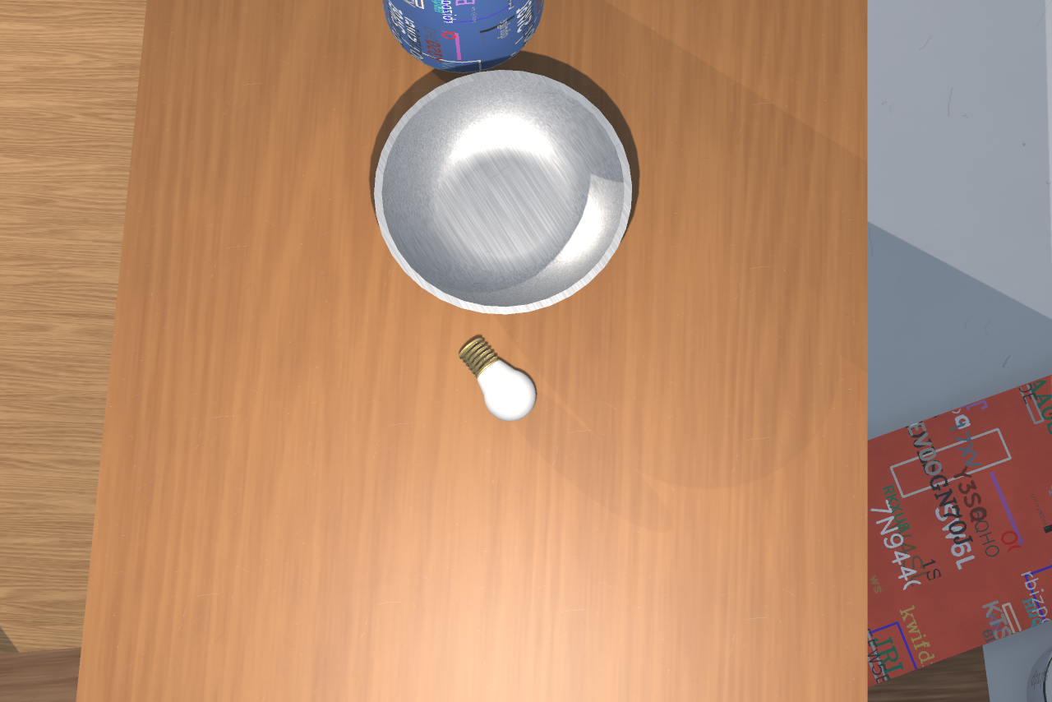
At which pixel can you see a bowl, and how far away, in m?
(503, 191), 0.770 m

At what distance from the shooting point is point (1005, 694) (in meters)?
1.118

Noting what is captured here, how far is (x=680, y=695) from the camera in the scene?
72.4 cm

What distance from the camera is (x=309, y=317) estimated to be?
762mm

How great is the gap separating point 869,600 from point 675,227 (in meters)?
0.425

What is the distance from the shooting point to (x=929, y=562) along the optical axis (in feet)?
3.694

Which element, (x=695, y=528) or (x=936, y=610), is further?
(x=936, y=610)

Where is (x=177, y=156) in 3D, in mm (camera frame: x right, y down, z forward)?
(-141, -79, 779)

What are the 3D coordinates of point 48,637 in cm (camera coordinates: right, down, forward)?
(-43.9, 26.3, 176.8)

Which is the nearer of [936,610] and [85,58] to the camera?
[936,610]

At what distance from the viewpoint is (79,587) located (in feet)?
5.837

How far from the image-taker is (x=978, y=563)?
1.125 m

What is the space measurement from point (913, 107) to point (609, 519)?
55.8cm

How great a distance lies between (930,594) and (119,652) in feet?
1.815

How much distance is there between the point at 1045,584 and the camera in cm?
112.2

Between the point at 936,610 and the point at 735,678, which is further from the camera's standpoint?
the point at 936,610

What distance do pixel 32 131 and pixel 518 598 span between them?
129.3 cm

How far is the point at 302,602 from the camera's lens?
28.88 inches
